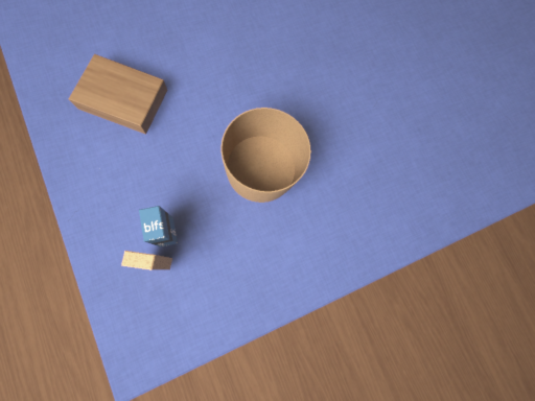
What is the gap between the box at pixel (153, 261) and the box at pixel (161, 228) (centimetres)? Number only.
1
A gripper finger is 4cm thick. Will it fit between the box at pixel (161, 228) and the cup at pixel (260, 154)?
yes
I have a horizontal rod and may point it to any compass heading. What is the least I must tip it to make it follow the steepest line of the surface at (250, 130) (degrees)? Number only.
86
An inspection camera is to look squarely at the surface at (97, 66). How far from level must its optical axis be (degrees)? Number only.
90
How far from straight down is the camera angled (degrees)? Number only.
14
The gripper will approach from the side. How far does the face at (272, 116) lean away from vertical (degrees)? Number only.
3
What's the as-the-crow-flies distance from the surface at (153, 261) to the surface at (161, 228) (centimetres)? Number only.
3
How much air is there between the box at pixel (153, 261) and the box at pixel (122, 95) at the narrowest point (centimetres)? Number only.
13
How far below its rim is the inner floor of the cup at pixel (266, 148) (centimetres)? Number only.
5
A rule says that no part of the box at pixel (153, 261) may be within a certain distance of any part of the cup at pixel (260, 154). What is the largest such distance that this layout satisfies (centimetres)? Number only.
9
